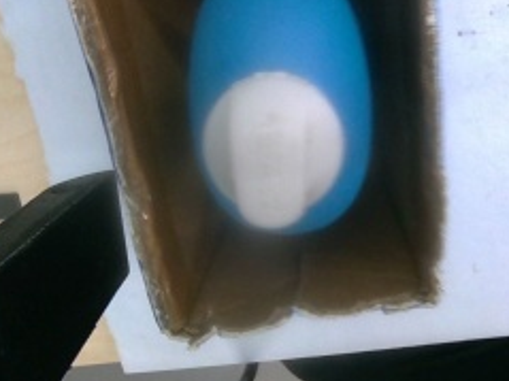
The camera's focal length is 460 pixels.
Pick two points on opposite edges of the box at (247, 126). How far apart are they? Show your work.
Actual span ≈ 10.0 cm
Edges: (110, 130), (438, 122)
Span in pixels = √((438 - 110)² + (130 - 122)²) = 328 px
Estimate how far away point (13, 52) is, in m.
0.30
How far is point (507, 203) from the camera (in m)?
0.31
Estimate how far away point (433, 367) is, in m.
0.48
